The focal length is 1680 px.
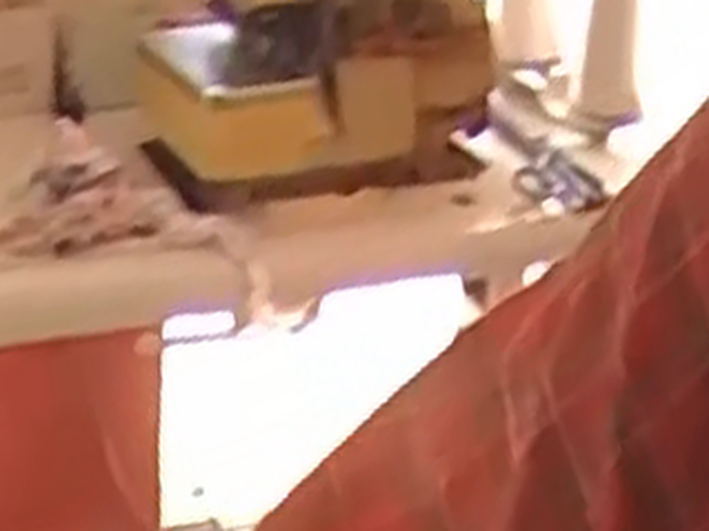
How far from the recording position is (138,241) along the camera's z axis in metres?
1.472

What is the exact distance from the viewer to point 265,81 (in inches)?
62.96

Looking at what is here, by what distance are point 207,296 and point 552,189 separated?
0.379 metres

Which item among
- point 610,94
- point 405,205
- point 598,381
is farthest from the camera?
point 610,94

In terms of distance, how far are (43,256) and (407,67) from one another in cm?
41.4

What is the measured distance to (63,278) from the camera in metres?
1.410

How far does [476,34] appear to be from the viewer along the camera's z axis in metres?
1.698

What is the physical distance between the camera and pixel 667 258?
0.847ft

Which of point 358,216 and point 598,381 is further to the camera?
point 358,216

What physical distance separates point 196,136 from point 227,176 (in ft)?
0.155

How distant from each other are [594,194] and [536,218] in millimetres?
69

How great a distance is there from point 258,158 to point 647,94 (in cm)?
52.0

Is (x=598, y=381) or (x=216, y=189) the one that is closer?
(x=598, y=381)

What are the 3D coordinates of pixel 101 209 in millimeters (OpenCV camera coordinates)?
(-226, -50, 1496)

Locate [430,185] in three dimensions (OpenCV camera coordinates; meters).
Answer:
(0.073, -0.077, 1.631)

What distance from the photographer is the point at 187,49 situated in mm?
1646

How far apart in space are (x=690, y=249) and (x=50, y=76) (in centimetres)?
174.6

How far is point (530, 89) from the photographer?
1922 millimetres

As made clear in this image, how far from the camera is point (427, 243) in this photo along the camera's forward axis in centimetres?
160.5

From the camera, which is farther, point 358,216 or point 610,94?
point 610,94

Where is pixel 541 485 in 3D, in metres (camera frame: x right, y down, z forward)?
(0.029, 0.035, 0.265)

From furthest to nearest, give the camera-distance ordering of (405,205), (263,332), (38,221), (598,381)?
1. (263,332)
2. (405,205)
3. (38,221)
4. (598,381)

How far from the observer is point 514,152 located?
5.586 feet
